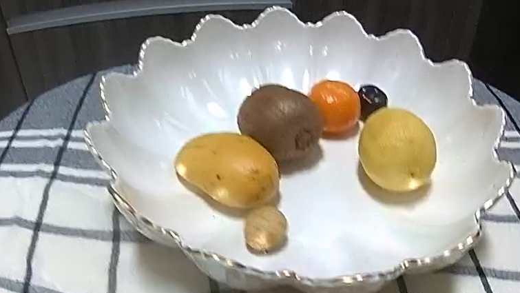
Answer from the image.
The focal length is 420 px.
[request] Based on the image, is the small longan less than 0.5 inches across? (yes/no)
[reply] no
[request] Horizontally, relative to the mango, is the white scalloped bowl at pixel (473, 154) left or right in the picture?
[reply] right
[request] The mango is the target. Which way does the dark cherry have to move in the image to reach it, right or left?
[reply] left
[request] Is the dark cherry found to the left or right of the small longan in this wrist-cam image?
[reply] right
